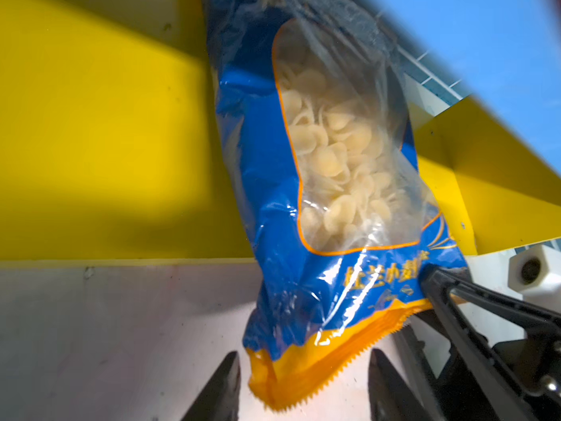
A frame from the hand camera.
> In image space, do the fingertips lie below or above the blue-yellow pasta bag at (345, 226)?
below
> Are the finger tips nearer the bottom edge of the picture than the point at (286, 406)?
no
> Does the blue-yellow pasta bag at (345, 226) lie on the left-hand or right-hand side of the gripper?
right
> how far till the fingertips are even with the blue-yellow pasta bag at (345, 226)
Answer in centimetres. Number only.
4.3
